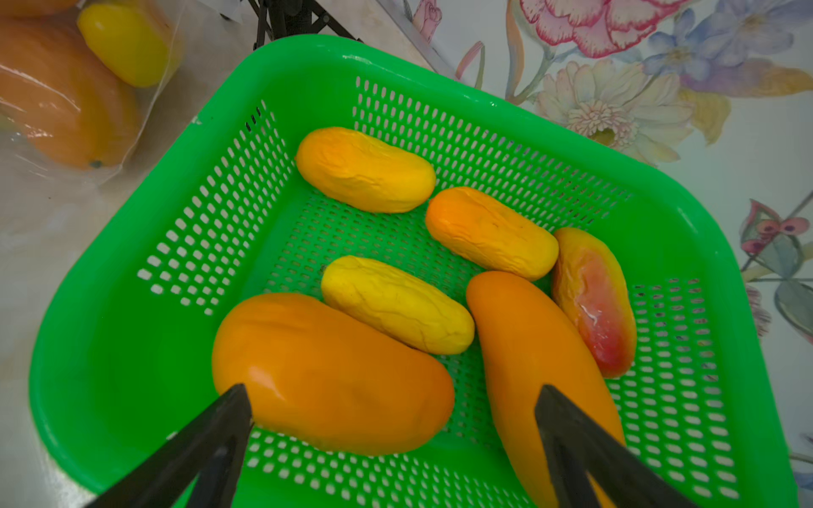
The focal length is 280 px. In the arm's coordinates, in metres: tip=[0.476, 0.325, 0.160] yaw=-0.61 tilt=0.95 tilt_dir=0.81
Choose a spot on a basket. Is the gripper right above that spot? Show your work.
Basket: pixel (224, 230)
Going straight down, the gripper lands at: (372, 403)
Error right in the image ≈ -0.101 m
Error up in the image ≈ 0.093 m
Image right, in the arm's axes = (cos(yaw), sin(yaw)) = (cos(-0.61), sin(-0.61)) = (0.820, -0.573)
Image up, in the arm's axes = (-sin(yaw), cos(yaw)) = (0.573, 0.820)
Move = error right × image right + error up × image up = -0.101 × (0.820, -0.573) + 0.093 × (0.573, 0.820) = (-0.030, 0.134) m
Target = tip + move = (0.476, 0.325) + (-0.030, 0.134) = (0.446, 0.459) m
Length of the move = √((-0.030)² + 0.134²) = 0.137 m
Lined up (within 0.02 m)? 0.137 ≥ 0.02, so no
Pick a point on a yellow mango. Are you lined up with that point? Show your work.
Yellow mango: pixel (377, 293)
Going straight down, the gripper lands at: (372, 403)
Error right in the image ≈ 0.001 m
Error up in the image ≈ 0.061 m
Image right, in the arm's axes = (cos(yaw), sin(yaw)) = (cos(-0.61), sin(-0.61)) = (0.820, -0.573)
Image up, in the arm's axes = (-sin(yaw), cos(yaw)) = (0.573, 0.820)
Move = error right × image right + error up × image up = 0.001 × (0.820, -0.573) + 0.061 × (0.573, 0.820) = (0.036, 0.049) m
Target = tip + move = (0.476, 0.325) + (0.036, 0.049) = (0.512, 0.374) m
Length of the move = √(0.036² + 0.049²) = 0.061 m
Lined up (within 0.02 m)? 0.061 ≥ 0.02, so no
